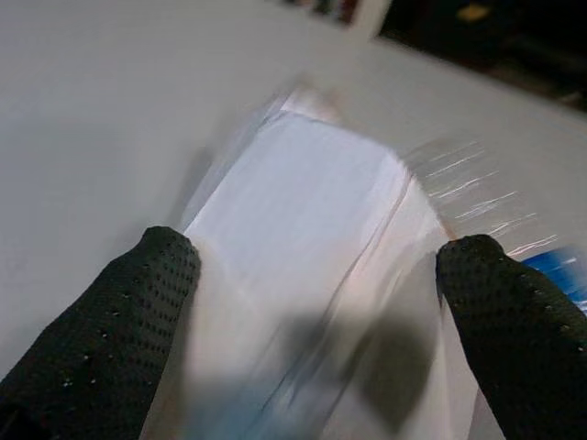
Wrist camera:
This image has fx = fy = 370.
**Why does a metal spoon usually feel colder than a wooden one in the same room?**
Metal conducts heat away from your hand faster than wood does.

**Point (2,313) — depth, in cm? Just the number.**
11.1

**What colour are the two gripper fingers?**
The gripper fingers are black.

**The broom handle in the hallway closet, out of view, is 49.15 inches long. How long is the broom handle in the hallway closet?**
The broom handle is 49.15 inches long.

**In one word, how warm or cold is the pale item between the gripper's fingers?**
Unknown

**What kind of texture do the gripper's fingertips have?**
Rows of small dimples

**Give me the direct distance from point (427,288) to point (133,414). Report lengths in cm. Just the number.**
7.4

